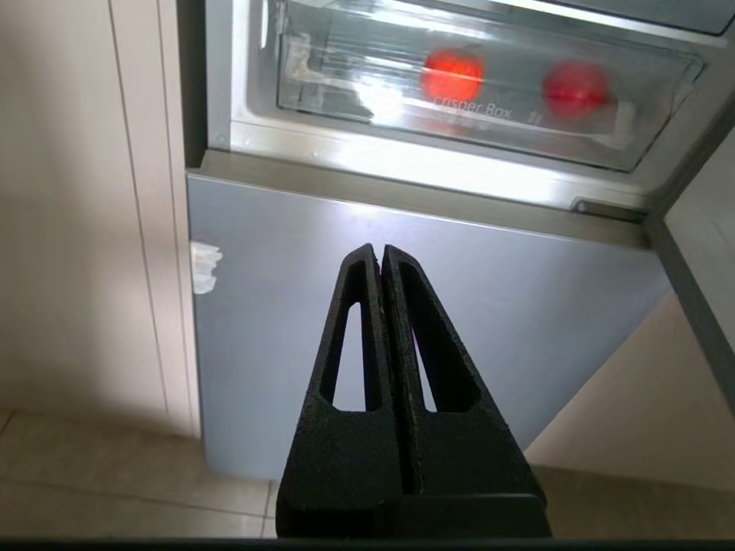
the spot at (331, 123) distance to camera	605mm.
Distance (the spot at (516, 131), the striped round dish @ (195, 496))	Not visible.
camera-to-orange-red fruit @ (452, 76) distance	576mm.
the glossy red fruit @ (576, 86) distance from viewpoint	581mm.
